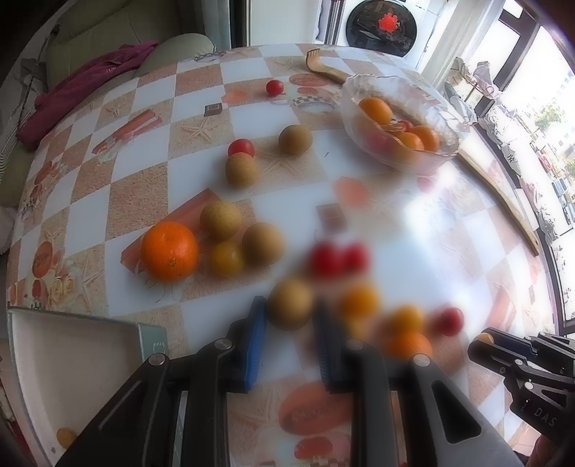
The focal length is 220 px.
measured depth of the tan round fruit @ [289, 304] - 10.6 cm
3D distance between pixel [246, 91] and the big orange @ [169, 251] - 21.0 cm
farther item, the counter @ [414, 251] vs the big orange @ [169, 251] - the counter
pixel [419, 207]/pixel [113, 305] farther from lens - pixel [419, 207]
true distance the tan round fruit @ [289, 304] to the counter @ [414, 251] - 11.4 cm
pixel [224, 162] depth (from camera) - 17.1 cm
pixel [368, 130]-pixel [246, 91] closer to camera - pixel [368, 130]
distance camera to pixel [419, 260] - 15.5 cm
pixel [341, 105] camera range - 16.8 cm
